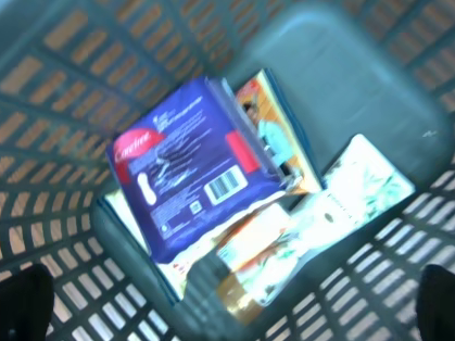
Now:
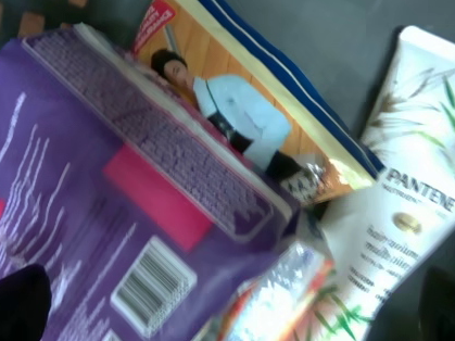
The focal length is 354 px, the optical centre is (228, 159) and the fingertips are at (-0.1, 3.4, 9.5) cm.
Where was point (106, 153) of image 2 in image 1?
[227, 130]
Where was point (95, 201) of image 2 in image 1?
[216, 145]
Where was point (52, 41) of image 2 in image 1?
[215, 82]
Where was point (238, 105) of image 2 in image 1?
[275, 137]
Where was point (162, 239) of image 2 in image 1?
[238, 166]
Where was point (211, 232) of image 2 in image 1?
[258, 170]
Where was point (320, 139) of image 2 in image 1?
[304, 165]
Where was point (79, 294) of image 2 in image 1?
[189, 182]
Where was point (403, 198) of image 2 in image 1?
[331, 207]
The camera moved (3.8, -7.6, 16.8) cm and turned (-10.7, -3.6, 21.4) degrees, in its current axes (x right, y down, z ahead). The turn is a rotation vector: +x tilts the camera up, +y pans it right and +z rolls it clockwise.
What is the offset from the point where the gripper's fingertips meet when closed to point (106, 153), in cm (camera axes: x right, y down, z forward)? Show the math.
Match in image 1: (227, 130)
Lens distortion: small
Corrected for the turn = (227, 130) rotated by (10.7, 3.6, -21.4) degrees = (226, 61)
Disparity in x = 226 − 106 = 120 px
Pixels from centre = 226 − 228 = -2 px
Depth = (focal length × move right − pixels from centre × move ahead) / disparity = (354 × 3.8 − (-2) × 16.8) / 120 = (1345.2 − (-33.6)) / 120 = 1378.8 / 120 = 11.5 cm
Right of the camera = (x − centre x) × depth / focal length = (106 − 228) × 11.5 / 354 = -4.0 cm
Down from the camera = (y − centre y) × depth / focal length = (153 − 159) × 11.5 / 354 = -0.2 cm
From the fingertips = (right, down, depth) − fingertips = (-4.0, -0.2, 11.5) − (-0.1, 3.4, 9.5) = (-3.9, -3.6, 2.0) cm
Between the fingers? no
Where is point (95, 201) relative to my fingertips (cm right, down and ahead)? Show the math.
Match in image 1: (216, 145)
Lens distortion: small
Corrected for the turn = (216, 145) rotated by (10.7, 3.6, -21.4) degrees = (221, 80)
Disparity in x = 221 − 95 = 126 px
Pixels from centre = 221 − 228 = -7 px
Depth = (focal length × move right − pixels from centre × move ahead) / disparity = (354 × 3.8 − (-7) × 16.8) / 126 = (1345.2 − (-117.6)) / 126 = 1462.8 / 126 = 11.6 cm
Right of the camera = (x − centre x) × depth / focal length = (95 − 228) × 11.6 / 354 = -4.4 cm
Down from the camera = (y − centre y) × depth / focal length = (201 − 159) × 11.6 / 354 = 1.4 cm
From the fingertips = (right, down, depth) − fingertips = (-4.4, 1.4, 11.6) − (-0.1, 3.4, 9.5) = (-4.3, -2.0, 2.1) cm
Between the fingers? no
